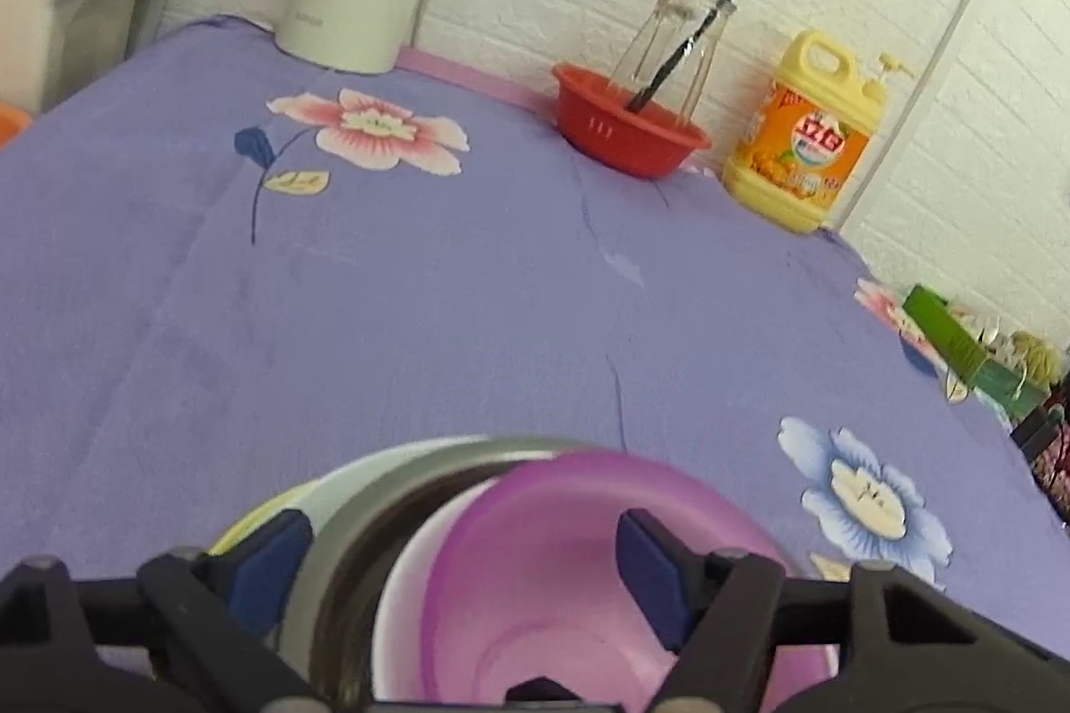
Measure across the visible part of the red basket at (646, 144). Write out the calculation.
Actual span ≈ 14.2 cm
Opposite edges: (558, 95), (683, 161)
Apparent span = √((683 − 558)² + (161 − 95)²) = 141 px
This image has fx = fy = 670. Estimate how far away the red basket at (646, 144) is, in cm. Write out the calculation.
Depth = focal length × actual span ÷ apparent span = 670 × 14.2 ÷ 141 = 67.5 cm
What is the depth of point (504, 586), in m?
0.149
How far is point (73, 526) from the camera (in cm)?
16.7
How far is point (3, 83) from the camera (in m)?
0.456
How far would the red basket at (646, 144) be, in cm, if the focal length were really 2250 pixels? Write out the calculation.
Depth = focal length × actual span ÷ apparent span = 2250 × 14.2 ÷ 141 = 226.6 cm
